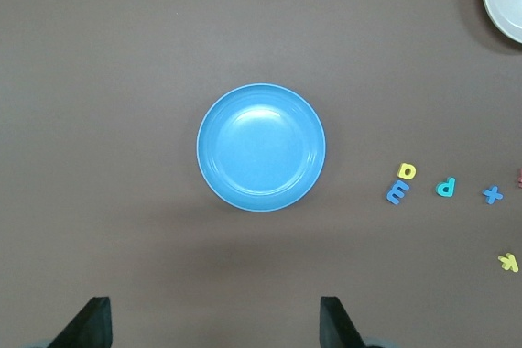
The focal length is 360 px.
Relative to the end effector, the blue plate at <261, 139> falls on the right.
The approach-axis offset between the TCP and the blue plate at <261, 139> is 40.4 cm.
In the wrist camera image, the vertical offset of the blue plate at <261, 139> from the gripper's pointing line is 7.6 cm up.
